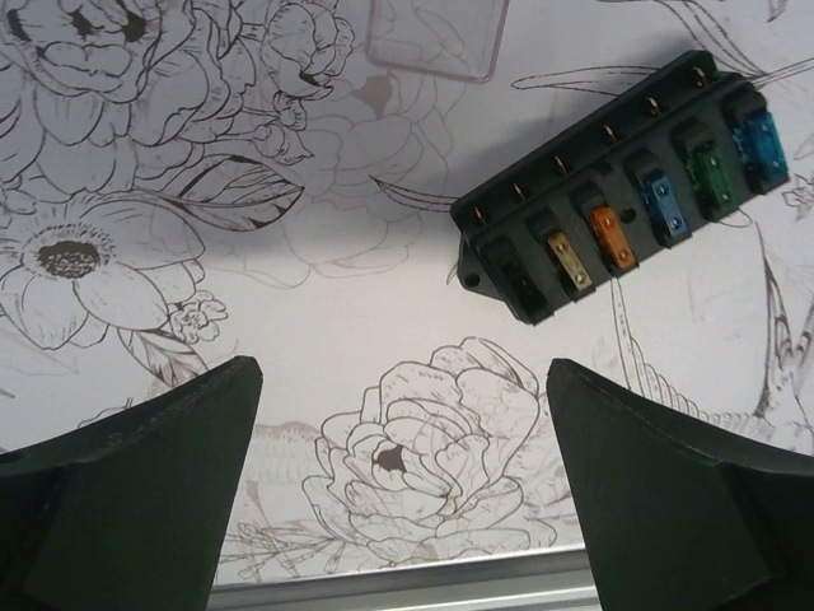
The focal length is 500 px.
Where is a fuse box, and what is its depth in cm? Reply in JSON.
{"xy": [684, 147], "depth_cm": 14.0}
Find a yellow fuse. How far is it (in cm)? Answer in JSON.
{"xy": [561, 247], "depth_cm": 15.1}
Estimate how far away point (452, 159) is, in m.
0.173
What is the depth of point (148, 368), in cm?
20.6
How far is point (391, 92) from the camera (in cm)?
16.3
